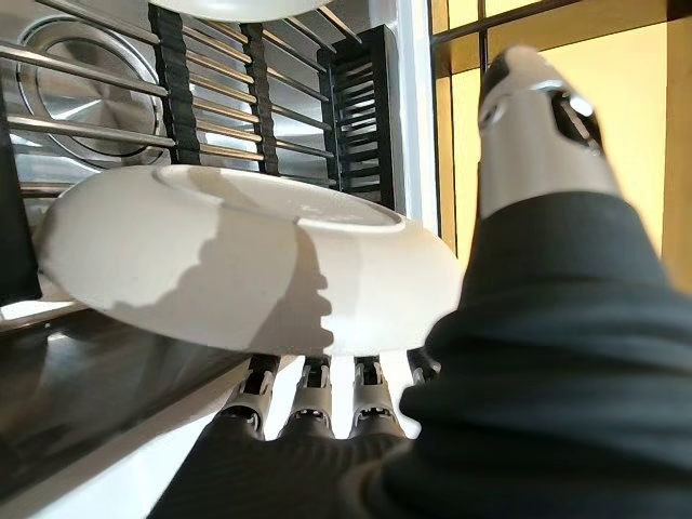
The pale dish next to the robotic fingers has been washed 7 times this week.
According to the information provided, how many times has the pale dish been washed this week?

7 times

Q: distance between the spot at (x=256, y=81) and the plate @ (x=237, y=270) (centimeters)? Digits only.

23.3

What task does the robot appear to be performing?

The robot appears to be handling a piece of white dishware at a metal dish rack.

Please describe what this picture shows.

A black and silver robotic hand is at a pale, rounded dish beside a rack of metal bars with black fittings, with a yellow panelled surface on the right.

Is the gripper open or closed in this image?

Partly open, around a dish

